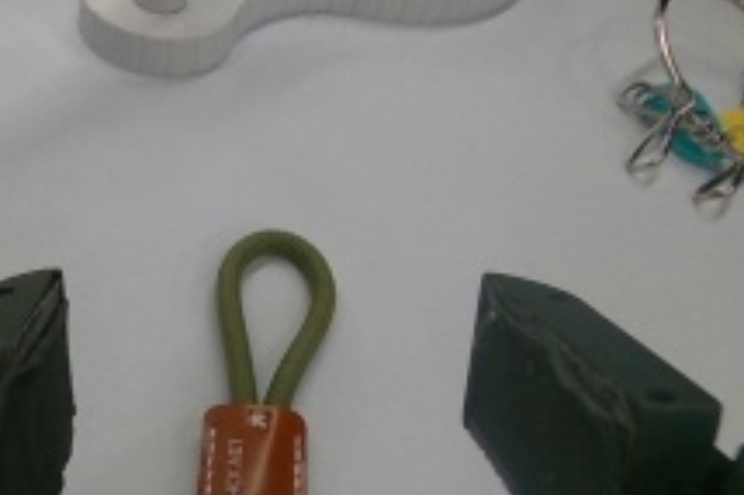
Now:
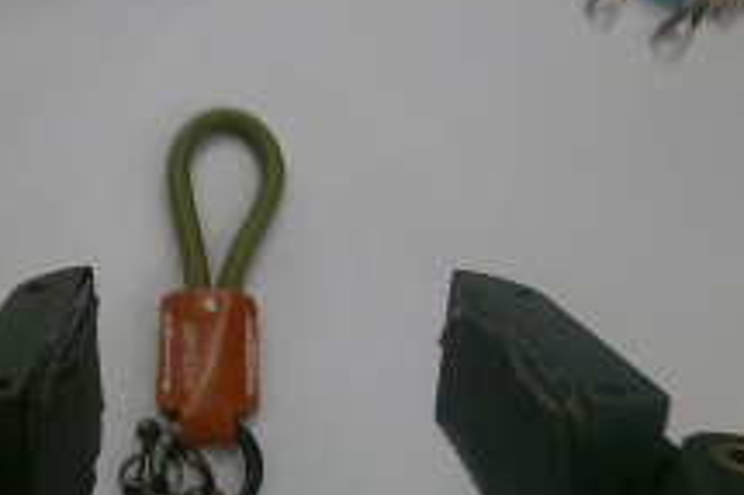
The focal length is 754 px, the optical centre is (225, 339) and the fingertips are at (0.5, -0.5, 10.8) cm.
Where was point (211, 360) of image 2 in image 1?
[256, 479]
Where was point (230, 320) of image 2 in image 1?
[278, 437]
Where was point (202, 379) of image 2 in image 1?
out of view
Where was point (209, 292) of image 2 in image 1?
[256, 408]
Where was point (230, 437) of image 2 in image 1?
out of view
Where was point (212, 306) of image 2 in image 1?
[260, 421]
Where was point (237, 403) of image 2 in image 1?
out of view
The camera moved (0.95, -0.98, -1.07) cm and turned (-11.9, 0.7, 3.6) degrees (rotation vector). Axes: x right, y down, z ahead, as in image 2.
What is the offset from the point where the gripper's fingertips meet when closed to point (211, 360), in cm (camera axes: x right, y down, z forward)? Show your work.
Match in image 1: (256, 479)
Lens distortion: small
Corrected for the turn = (256, 479) rotated by (11.9, -0.7, -3.6) degrees = (250, 319)
Parallax in y = 319 - 360 = -41 px
Pixels from centre = 319 - 339 = -20 px
Depth = (focal length · move down - pixels from centre · move ahead) / parallax = (754 · (-0.98) - (-20) · (-1.07)) / (-41) = (-738.92 - 21.4) / (-41) = -760.32 / (-41) = 18.5 cm
Right of the camera = (x - centre x) · depth / focal length = (211 - 225) · 18.5 / 754 = -0.3 cm
Down from the camera = (y - centre y) · depth / focal length = (360 - 339) · 18.5 / 754 = 0.5 cm
From the fingertips = (right, down, depth) - fingertips = (-0.3, 0.5, 18.5) - (0.5, -0.5, 10.8) = (-0.8, 1.0, 7.7) cm
Would closing now pinch that exact spot? no
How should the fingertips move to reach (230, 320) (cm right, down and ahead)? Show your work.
Match in image 1: (278, 437)
Lens distortion: small
Corrected for the turn = (278, 437) rotated by (11.9, -0.7, -3.6) degrees = (270, 277)
Parallax in y = 277 - 320 = -43 px
Pixels from centre = 277 - 339 = -62 px
Depth = (focal length · move down - pixels from centre · move ahead) / parallax = (754 · (-0.98) - (-62) · (-1.07)) / (-43) = (-738.92 - 66.34) / (-43) = -805.26 / (-43) = 18.7 cm
Right of the camera = (x - centre x) · depth / focal length = (230 - 225) · 18.7 / 754 = 0.1 cm
Down from the camera = (y - centre y) · depth / focal length = (320 - 339) · 18.7 / 754 = -0.5 cm
From the fingertips = (right, down, depth) - fingertips = (0.1, -0.5, 18.7) - (0.5, -0.5, 10.8) = (-0.4, 0.0, 7.9) cm
Would closing now pinch that exact spot? no
